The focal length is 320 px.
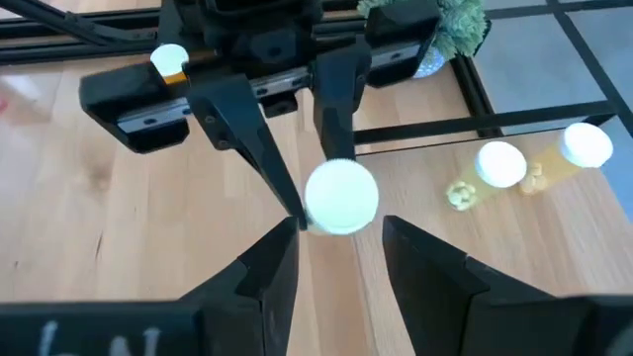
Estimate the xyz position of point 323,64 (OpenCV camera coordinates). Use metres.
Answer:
(0.005, -0.060, 0.172)

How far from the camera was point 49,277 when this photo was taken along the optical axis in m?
0.351

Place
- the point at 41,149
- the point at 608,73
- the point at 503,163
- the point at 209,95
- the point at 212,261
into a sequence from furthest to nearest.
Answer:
1. the point at 608,73
2. the point at 41,149
3. the point at 212,261
4. the point at 503,163
5. the point at 209,95

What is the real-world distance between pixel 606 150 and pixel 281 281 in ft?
0.688

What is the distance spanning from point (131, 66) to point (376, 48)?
0.141 metres

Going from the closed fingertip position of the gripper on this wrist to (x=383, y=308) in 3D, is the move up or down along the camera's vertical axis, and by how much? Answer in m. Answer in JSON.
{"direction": "down", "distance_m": 0.068}

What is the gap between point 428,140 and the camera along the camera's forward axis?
0.252 metres

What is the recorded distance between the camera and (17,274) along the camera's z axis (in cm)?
35.2

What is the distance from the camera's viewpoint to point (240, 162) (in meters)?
0.408

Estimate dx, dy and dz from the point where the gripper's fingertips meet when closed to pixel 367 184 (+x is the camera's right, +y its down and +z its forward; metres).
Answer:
(0.010, -0.015, 0.016)

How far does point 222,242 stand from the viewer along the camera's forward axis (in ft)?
1.202

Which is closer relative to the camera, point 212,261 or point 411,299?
point 411,299

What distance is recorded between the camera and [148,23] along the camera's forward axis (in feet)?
1.621

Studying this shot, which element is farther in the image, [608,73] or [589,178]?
[608,73]

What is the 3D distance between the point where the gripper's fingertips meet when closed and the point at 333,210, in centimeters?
1.4

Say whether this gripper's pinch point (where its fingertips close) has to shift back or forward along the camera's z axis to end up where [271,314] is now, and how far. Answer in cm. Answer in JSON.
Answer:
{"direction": "back", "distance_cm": 4.9}

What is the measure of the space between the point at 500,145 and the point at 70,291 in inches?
17.14

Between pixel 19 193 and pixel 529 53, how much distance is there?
1.942 meters

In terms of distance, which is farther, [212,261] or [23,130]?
[23,130]

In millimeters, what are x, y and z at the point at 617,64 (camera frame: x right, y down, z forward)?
(1467, -535, 1516)

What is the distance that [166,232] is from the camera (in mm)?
371

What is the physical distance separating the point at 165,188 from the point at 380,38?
1.049ft

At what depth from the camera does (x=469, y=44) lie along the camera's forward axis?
0.374m

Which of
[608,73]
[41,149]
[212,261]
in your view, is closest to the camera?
[212,261]

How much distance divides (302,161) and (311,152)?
1.7 centimetres

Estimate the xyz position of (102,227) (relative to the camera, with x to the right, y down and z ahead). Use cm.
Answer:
(-25.3, 6.3, 37.3)

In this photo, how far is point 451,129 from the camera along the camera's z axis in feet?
0.711
